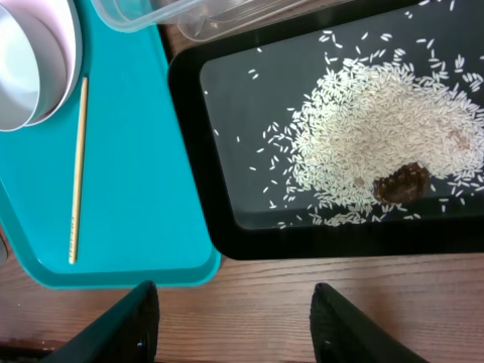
The approach-axis offset between the TCP and the wooden chopstick seen at <85, 84> is 26 centimeters.
Aligning the TCP with the black tray seen at <474, 232> requires a shift to the right.
To line the gripper up with the wooden chopstick seen at <85, 84>, it needs to move 15 centimeters to the left.
